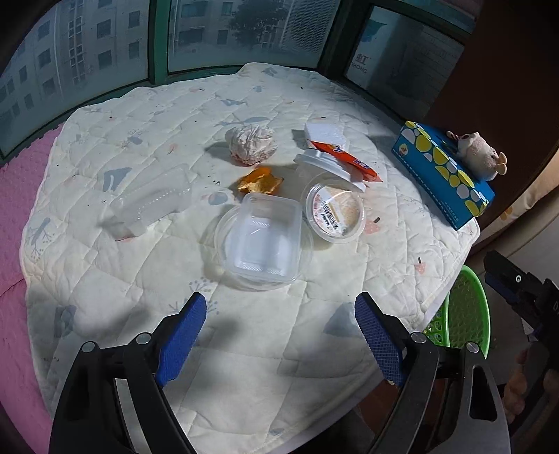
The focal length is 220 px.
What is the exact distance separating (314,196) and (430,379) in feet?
0.629

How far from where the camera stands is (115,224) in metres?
0.192

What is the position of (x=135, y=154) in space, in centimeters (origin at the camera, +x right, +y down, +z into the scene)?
(-21.4, -12.4, 25.2)

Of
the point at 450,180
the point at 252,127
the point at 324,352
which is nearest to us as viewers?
the point at 324,352

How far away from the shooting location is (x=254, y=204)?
0.742 ft

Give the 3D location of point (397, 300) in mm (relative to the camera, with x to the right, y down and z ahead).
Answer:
(135, 72, 210)

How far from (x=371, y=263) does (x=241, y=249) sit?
14.8 cm

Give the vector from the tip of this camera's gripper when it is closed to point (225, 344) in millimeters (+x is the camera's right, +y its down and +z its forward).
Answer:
(-45, 55, 31)

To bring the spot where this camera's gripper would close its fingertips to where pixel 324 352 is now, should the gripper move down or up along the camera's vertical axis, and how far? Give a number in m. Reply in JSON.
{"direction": "down", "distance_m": 0.069}

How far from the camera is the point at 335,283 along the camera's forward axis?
8.30 inches

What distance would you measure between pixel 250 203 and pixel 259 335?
13.2 cm

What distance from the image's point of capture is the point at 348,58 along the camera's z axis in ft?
1.941

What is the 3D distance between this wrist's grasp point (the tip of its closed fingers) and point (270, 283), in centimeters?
7.0

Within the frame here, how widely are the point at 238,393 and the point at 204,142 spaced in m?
0.320

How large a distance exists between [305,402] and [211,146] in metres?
0.333

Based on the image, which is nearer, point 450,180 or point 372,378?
point 372,378

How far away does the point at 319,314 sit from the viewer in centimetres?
19.1

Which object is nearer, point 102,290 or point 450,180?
point 102,290

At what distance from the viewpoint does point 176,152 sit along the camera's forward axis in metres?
0.268

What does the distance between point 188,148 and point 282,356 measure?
290mm

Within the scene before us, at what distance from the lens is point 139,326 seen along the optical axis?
150mm

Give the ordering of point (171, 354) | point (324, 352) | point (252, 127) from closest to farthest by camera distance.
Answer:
1. point (171, 354)
2. point (324, 352)
3. point (252, 127)

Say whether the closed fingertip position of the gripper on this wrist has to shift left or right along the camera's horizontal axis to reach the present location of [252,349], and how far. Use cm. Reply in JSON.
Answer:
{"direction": "left", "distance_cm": 2.3}

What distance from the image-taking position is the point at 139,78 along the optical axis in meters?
0.374

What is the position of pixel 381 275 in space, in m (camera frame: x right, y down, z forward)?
(0.118, 0.043, 0.227)

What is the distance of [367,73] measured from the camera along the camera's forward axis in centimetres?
73.7

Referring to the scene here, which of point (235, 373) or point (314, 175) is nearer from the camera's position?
point (235, 373)
